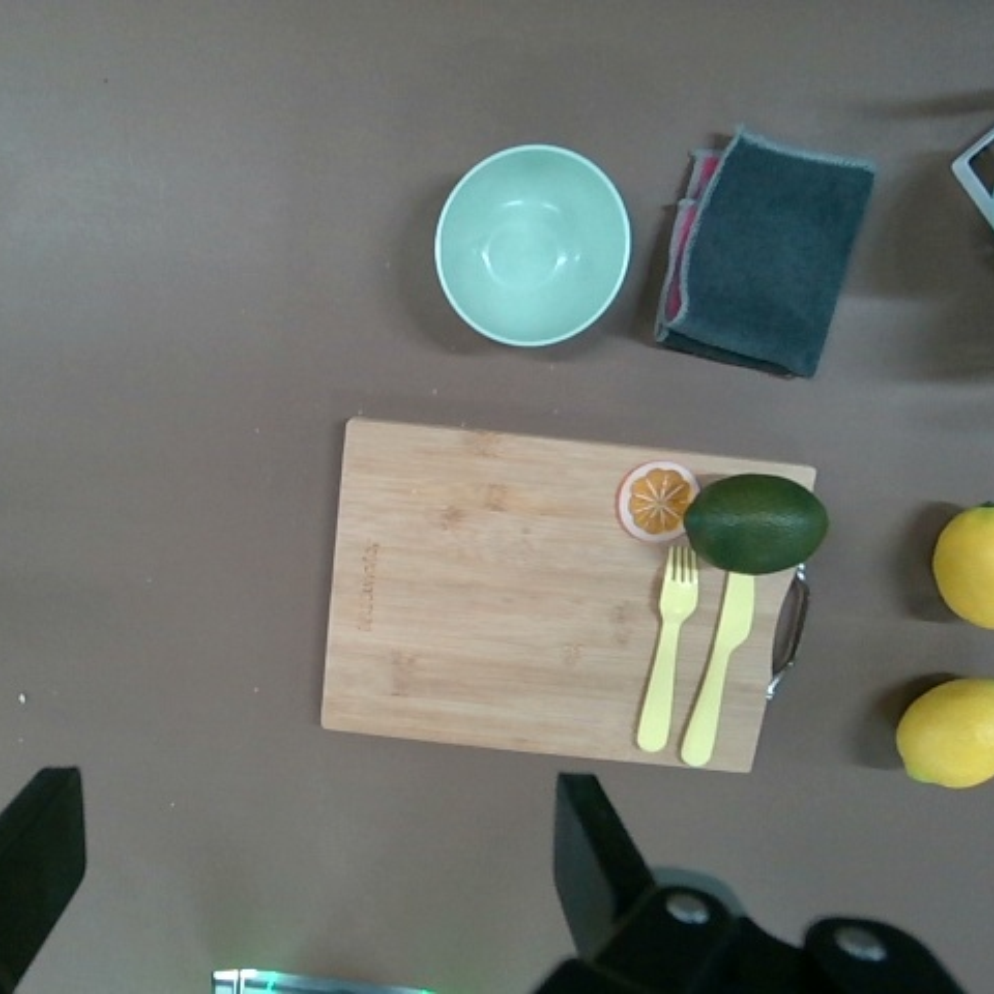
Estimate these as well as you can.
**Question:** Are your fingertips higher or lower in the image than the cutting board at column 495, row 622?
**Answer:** lower

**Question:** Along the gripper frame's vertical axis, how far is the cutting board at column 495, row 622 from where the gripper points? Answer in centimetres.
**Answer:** down by 7.8

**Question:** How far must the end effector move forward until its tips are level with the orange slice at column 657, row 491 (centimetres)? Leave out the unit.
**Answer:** 39.4

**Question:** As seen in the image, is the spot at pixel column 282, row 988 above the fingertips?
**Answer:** no

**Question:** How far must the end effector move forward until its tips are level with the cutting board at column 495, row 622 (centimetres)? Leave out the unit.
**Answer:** 41.5

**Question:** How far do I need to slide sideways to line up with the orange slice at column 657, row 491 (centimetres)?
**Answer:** right by 20.7

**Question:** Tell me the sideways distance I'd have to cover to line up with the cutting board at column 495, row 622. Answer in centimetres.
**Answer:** right by 9.9

